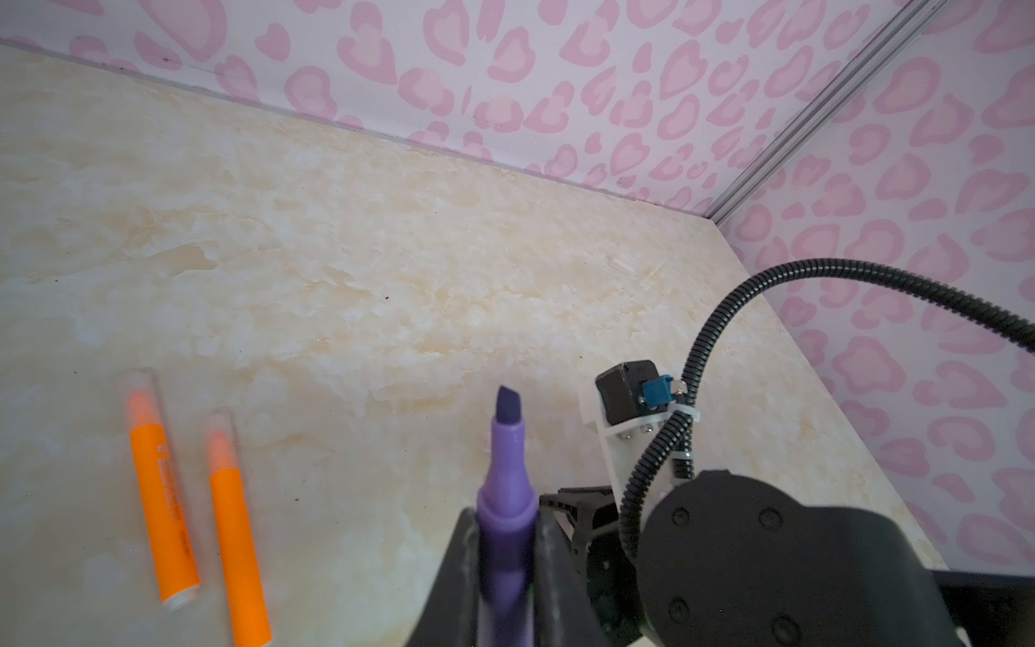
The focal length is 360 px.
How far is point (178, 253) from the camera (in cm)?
29.3
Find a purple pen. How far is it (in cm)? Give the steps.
Position in the image: (508, 504)
Edges: (476, 515), (535, 518)
Span in pixels = √((535 - 476)² + (518 - 515)²) = 59 px
Physical span ≈ 1.4 cm
Depth = focal length × physical span / span in pixels = 360 × 1.4 / 59 = 8.5 cm
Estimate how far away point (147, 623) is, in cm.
18.6
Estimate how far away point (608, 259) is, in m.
0.54
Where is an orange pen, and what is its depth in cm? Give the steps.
Position in the image: (156, 477)
Edges: (137, 370), (182, 604)
Span in pixels = √((182 - 137)² + (604 - 370)²) = 238 px
Physical span ≈ 14.0 cm
Depth = focal length × physical span / span in pixels = 360 × 14.0 / 238 = 21.2 cm
